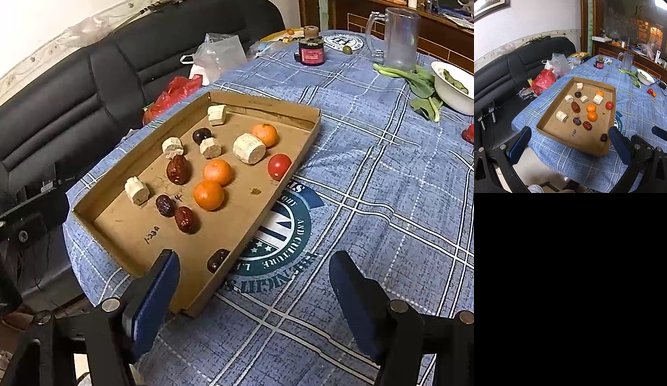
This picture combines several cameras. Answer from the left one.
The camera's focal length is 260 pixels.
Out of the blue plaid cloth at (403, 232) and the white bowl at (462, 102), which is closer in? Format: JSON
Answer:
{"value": "blue plaid cloth"}
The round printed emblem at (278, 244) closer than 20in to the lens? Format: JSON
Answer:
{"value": true}
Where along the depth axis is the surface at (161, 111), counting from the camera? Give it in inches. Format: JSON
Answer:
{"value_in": 31.6}
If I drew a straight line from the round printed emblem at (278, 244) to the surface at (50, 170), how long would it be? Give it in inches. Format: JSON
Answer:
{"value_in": 41.8}
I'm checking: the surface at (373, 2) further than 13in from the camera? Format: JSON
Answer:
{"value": true}
